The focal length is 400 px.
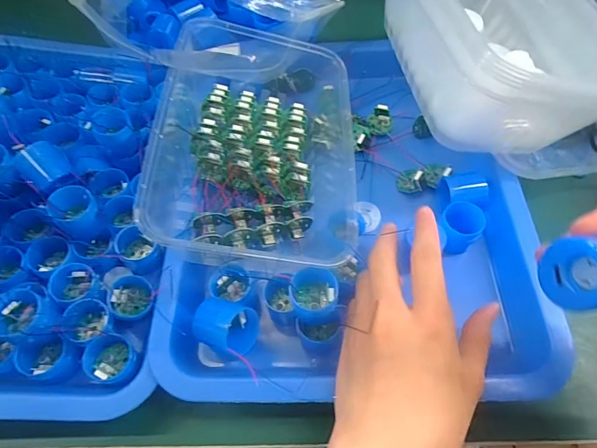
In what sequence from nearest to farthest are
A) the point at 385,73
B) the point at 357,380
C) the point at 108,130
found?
the point at 357,380
the point at 108,130
the point at 385,73

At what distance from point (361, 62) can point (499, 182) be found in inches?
7.36

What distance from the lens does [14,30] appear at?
74.7 cm

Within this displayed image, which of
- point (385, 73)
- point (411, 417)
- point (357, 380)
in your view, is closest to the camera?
point (411, 417)

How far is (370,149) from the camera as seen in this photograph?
36.2 cm

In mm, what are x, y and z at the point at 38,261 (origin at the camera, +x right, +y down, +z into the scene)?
(-189, 27, 292)

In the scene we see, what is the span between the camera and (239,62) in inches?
14.86

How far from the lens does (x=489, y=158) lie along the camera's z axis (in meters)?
0.317

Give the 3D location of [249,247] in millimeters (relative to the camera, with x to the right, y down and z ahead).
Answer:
(-37, 17, 303)

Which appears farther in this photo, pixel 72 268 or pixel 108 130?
pixel 108 130

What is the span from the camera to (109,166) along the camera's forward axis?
0.333m

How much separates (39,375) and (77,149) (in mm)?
182

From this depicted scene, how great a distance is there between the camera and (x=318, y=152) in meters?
0.349

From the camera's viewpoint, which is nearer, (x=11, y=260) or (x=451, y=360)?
(x=451, y=360)

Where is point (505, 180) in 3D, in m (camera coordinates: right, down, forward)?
(0.157, -0.033, 0.303)

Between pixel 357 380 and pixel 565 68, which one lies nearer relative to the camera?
pixel 357 380

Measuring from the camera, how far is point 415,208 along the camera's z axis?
33.2cm

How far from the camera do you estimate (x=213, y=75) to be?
1.194ft

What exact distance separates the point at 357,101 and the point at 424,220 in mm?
180

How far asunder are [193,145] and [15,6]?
69.9cm

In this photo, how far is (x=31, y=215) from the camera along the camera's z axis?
0.308 meters

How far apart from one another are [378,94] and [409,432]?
12.08 inches

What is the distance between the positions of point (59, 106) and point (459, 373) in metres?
0.380
